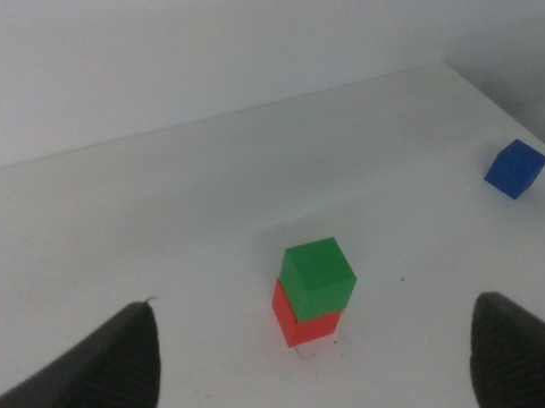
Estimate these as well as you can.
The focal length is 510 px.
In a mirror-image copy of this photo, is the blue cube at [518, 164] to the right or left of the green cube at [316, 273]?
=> left
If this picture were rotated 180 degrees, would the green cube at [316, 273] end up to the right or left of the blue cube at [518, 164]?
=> right
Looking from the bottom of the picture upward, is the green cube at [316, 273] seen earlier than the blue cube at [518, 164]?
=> yes
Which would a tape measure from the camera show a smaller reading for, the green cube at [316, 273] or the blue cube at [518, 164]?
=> the green cube
